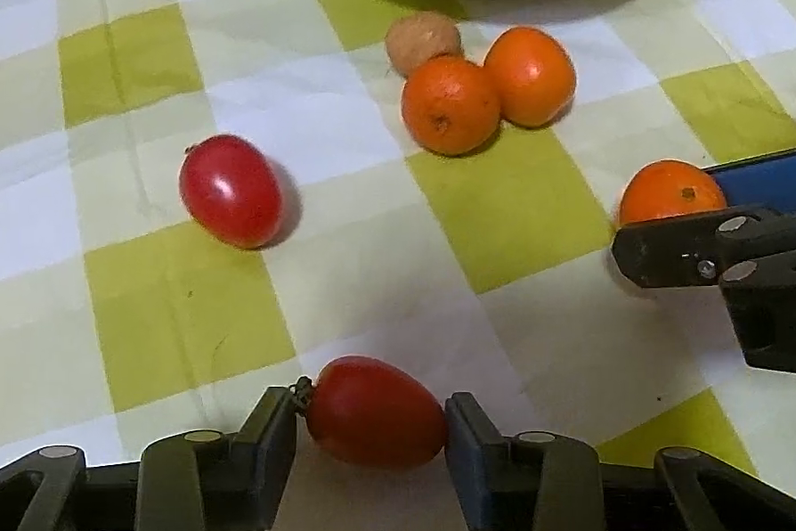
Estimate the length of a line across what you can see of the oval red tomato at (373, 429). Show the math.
Physical size ≈ 2.4 cm
Opposite edges: (361, 467), (395, 366)
Size in the image = √((395 − 361)² + (467 − 366)²) = 107 px
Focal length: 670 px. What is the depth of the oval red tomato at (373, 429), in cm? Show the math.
Depth = focal length × physical size / size in the image = 670 × 2.4 / 107 = 15.0 cm
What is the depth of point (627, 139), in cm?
23.5
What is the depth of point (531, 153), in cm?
23.1
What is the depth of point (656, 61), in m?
0.256
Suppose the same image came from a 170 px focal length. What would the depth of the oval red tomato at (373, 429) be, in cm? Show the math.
Depth = focal length × physical size / size in the image = 170 × 2.4 / 107 = 3.8 cm
